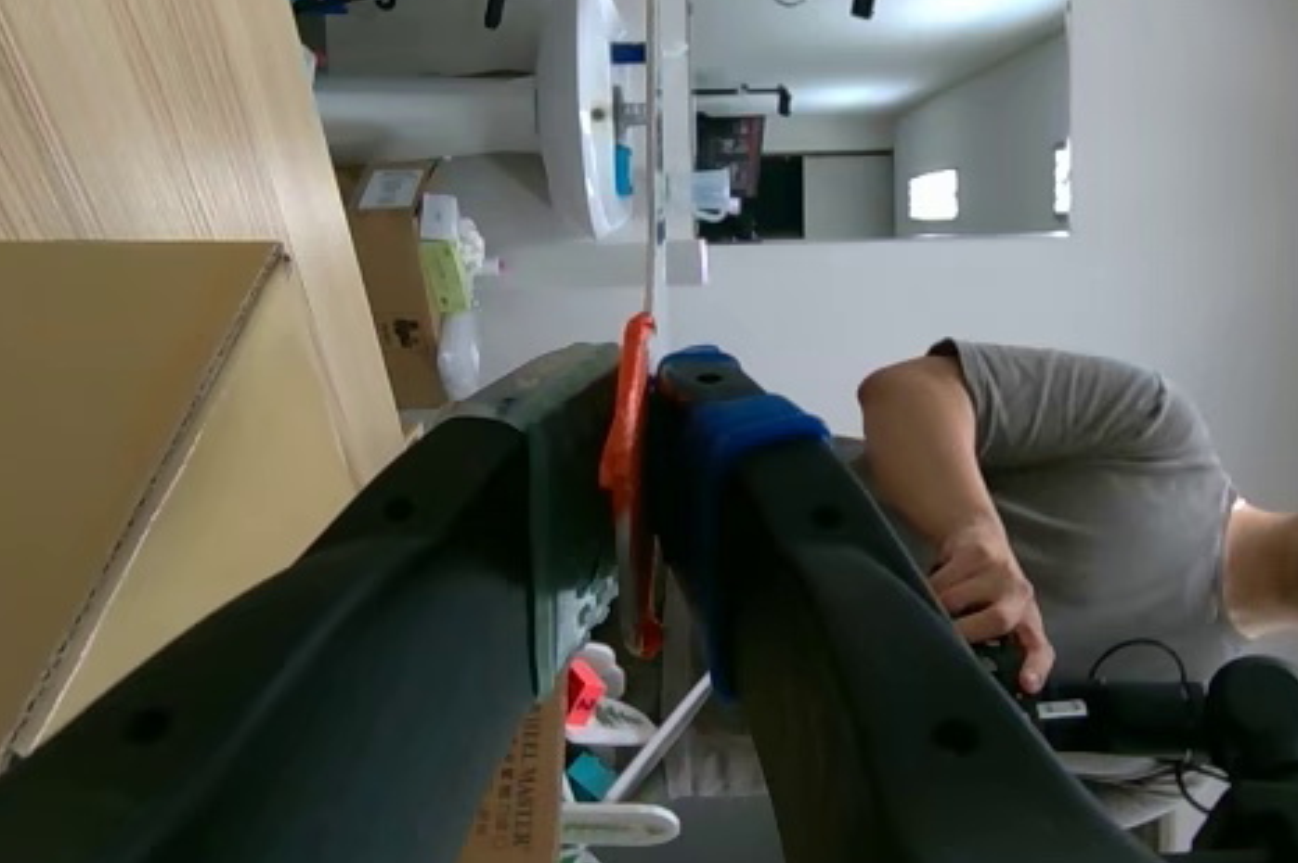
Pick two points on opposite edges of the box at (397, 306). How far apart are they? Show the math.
True size ≈ 49.1 cm
Endpoints: (391, 162), (402, 407)
Size in pixels = √((402 - 391)² + (407 - 162)²) = 245 px
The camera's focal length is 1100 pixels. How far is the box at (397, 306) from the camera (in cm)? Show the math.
Distance from the camera = focal length · true size / size in pixels = 1100 · 49.1 / 245 = 220.4 cm
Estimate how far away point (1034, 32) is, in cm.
251.8
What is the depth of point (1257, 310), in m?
2.508
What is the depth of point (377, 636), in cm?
7.4
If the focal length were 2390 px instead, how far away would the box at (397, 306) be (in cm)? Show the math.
Distance from the camera = focal length · true size / size in pixels = 2390 · 49.1 / 245 = 479.0 cm
